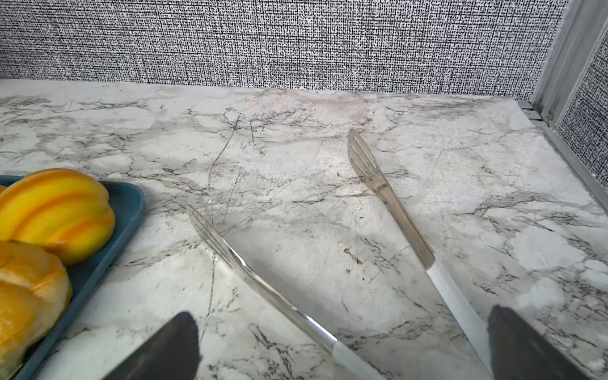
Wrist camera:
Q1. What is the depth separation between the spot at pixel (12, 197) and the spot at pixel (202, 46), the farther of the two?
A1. 23.9cm

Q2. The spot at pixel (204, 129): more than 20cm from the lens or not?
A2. yes

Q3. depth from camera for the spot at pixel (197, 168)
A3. 33.9cm

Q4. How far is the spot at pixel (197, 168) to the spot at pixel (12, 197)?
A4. 13.6cm

